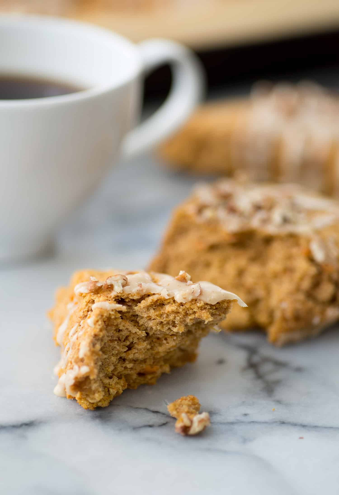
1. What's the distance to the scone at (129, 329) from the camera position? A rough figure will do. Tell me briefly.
Maybe 285mm.
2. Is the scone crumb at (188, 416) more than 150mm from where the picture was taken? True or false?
true
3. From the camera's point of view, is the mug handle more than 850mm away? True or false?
false
